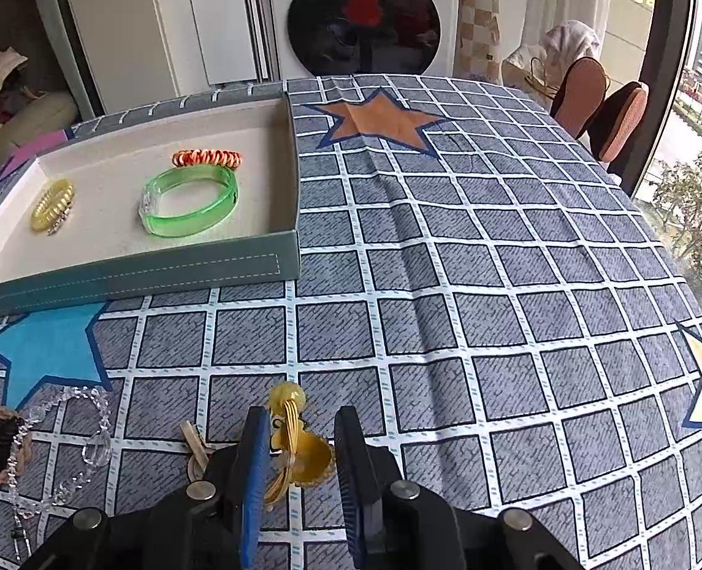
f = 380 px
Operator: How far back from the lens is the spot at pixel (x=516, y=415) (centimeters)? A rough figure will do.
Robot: 16 cm.
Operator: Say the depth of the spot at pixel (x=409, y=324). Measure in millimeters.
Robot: 194 mm.
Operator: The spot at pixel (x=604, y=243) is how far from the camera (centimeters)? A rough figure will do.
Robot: 25 cm.
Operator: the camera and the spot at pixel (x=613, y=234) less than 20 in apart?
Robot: Yes.
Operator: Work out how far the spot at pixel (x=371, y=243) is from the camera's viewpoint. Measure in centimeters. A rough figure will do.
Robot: 23 cm.
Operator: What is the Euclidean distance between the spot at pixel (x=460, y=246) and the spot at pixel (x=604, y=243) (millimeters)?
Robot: 134 mm.
